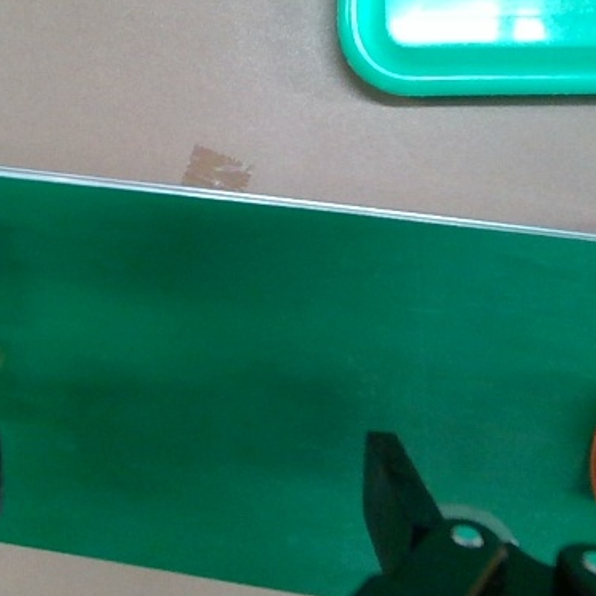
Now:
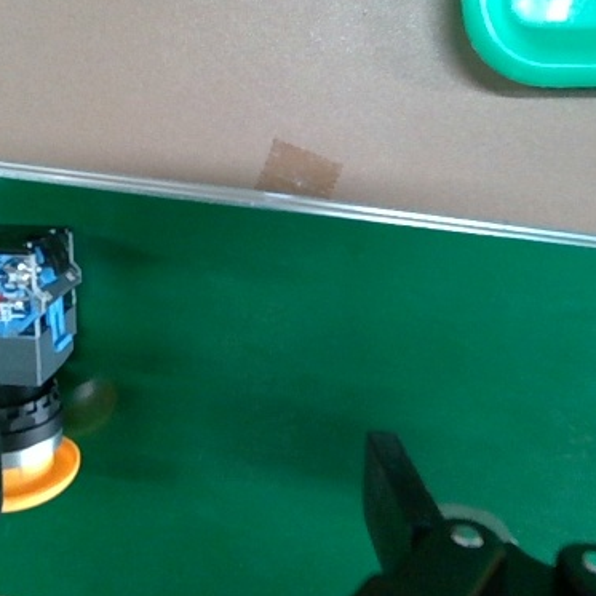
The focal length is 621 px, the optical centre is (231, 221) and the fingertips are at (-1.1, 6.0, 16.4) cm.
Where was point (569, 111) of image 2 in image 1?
[443, 117]
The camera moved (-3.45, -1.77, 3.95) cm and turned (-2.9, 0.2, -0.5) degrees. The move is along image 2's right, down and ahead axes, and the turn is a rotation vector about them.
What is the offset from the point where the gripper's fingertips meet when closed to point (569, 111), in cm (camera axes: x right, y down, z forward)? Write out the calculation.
In image 1: (443, 117)
Lens distortion: small
Corrected for the turn = (443, 117) rotated by (2.9, -0.2, 0.5) degrees = (444, 86)
Shift in x = 444 - 569 = -125 px
Pixels from centre = 444 - 231 = 213 px
Depth = (focal length × move right - pixels from centre × move ahead) / shift = (621 × (-3.45) - 213 × 3.95) / (-125) = (-2142.45 - 841.35) / (-125) = -2983.8 / (-125) = 23.9 cm
Right of the camera ≈ 13.2 cm
Down from the camera ≈ -4.3 cm
Offset = (right, down, depth) - fingertips = (13.2, -4.3, 23.9) - (-1.1, 6.0, 16.4) = (14.3, -10.3, 7.5) cm
Between the fingers? no
